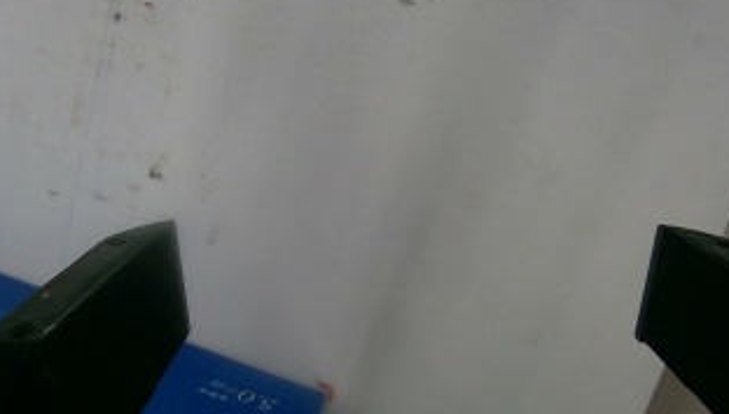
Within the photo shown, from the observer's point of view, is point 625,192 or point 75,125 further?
point 75,125

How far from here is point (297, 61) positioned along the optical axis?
0.235m

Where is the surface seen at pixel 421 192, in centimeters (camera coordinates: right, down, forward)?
(2.6, -0.6, 23.4)

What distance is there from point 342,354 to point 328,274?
0.040 metres

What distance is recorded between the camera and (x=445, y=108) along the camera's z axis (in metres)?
0.229

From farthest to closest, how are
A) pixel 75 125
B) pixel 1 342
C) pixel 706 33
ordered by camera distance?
pixel 75 125, pixel 706 33, pixel 1 342

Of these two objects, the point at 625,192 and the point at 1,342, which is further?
the point at 625,192

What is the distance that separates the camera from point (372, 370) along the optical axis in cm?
24.6

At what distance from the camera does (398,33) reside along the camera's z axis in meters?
0.228

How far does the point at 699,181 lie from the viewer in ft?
0.722

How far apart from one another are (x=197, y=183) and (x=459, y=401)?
0.541ft

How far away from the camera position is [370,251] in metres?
0.240

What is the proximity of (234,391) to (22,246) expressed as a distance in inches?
5.53

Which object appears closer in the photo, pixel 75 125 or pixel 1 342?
pixel 1 342

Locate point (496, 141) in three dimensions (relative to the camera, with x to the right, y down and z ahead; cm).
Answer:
(5.9, -2.9, 22.8)

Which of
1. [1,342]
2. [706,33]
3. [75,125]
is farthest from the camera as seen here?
[75,125]

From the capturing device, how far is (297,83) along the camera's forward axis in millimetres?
236

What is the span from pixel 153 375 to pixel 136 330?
10mm

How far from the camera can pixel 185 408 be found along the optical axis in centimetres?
20.5

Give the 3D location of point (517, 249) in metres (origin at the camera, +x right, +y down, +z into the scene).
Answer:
(0.070, 0.019, 0.232)

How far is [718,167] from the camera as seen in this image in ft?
0.718

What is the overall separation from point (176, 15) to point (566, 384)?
252 millimetres

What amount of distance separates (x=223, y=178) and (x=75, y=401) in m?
0.186
